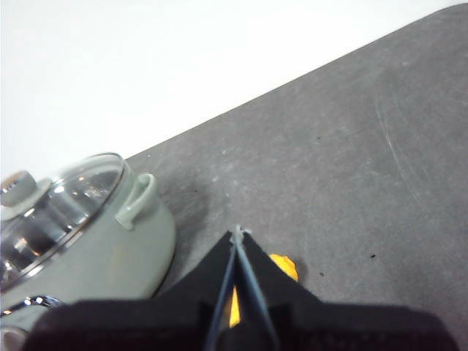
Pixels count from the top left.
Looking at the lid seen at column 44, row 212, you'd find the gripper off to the right in this shot.
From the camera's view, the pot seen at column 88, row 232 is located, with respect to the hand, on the left.
